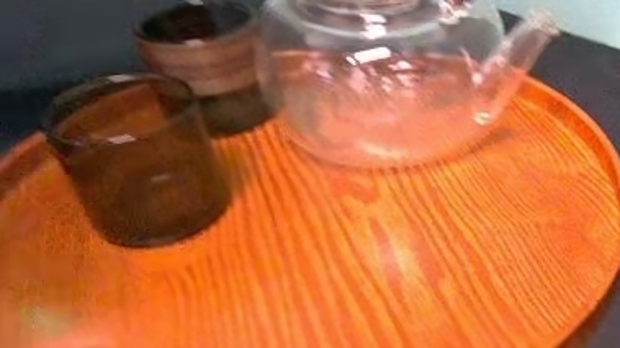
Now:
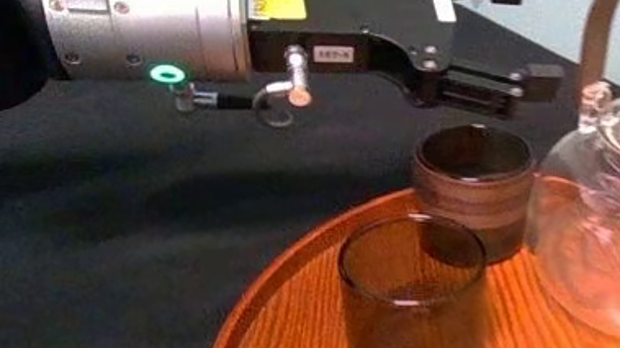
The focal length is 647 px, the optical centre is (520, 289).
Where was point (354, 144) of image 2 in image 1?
[100, 53]
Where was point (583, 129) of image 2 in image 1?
out of view
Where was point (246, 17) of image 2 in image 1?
out of view
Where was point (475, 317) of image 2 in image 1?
[201, 160]
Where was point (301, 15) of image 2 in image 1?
out of view
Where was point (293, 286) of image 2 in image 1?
[34, 181]
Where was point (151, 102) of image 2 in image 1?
out of view
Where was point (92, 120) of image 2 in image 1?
out of view
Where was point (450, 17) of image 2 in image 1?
out of view
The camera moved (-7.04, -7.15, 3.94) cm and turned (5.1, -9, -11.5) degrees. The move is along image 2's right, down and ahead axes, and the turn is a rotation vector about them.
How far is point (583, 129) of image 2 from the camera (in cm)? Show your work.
Match in image 1: out of view, so can't triangulate
Estimated depth ≈ 35.4 cm
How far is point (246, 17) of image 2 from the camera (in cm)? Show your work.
Match in image 1: out of view, so can't triangulate
Estimated depth ≈ 29.2 cm
